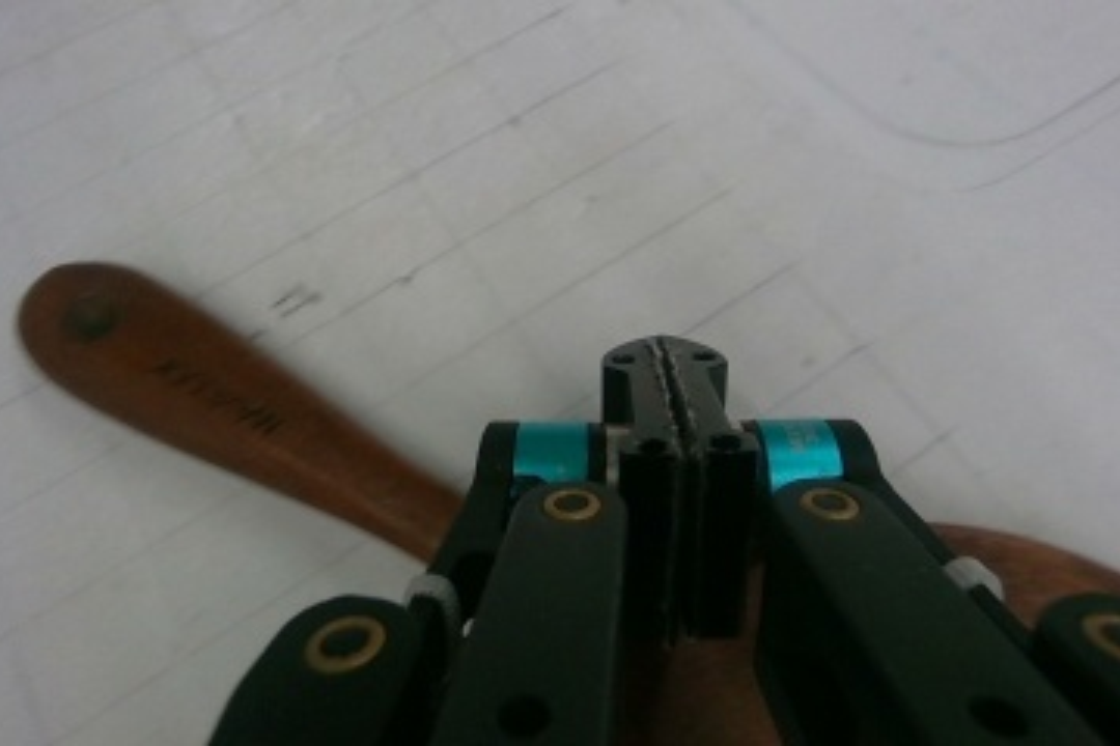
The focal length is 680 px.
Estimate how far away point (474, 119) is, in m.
0.138
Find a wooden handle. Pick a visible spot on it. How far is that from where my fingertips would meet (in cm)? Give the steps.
Where the fingertips would meet: pixel (641, 411), depth ~ 11.2 cm
Wooden handle: pixel (122, 340), depth ~ 11.6 cm
Ahead = object depth - fingertip depth = 11.6 - 11.2 = 0.4 cm
Right of the fingertips ~ -8.9 cm
Down from the fingertips ~ -1.2 cm
Straight-line distance = sqrt(ahead**2 + right**2 + down**2) = sqrt(0.4**2 + (-8.9)**2 + (-1.2)**2) = 9.0 cm
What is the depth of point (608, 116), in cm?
13.7
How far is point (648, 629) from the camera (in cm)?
7.5
